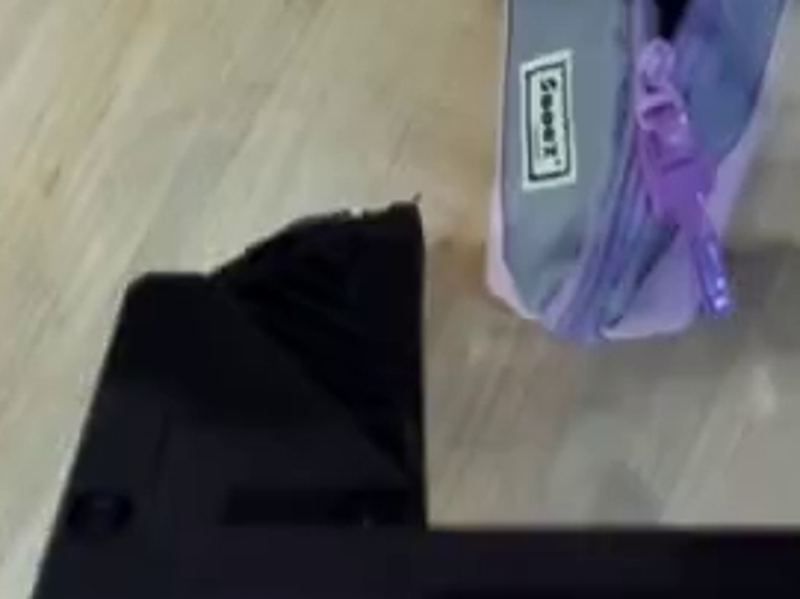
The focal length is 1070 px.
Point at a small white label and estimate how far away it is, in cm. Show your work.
Location: (547, 69)
Endpoints: (546, 54), (549, 187)
Size in pixels = sqrt((549 - 546)^2 + (187 - 54)^2) = 133 px
True size ≈ 3.9 cm
Depth = focal length * true size / size in pixels = 1070 * 3.9 / 133 = 31.4 cm
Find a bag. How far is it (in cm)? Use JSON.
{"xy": [600, 154], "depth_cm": 29.2}
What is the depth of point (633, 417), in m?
0.351
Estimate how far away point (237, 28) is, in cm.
39.0
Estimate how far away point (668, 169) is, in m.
0.278
